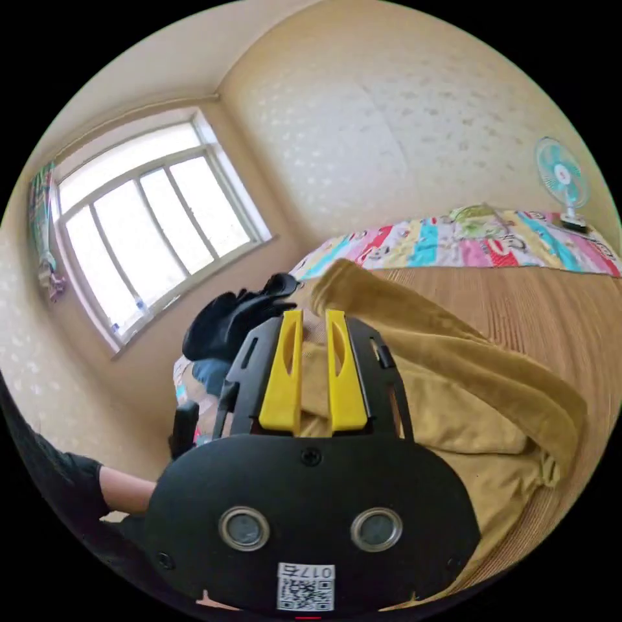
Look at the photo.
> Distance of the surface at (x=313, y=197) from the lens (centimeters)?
163.7 cm
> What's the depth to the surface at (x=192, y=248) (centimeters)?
156.8 cm
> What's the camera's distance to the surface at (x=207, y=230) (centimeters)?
164.6 cm
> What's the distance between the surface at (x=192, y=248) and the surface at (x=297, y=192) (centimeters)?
125.5 cm
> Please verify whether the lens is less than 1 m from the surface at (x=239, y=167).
No
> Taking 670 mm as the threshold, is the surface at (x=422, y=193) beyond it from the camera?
Yes
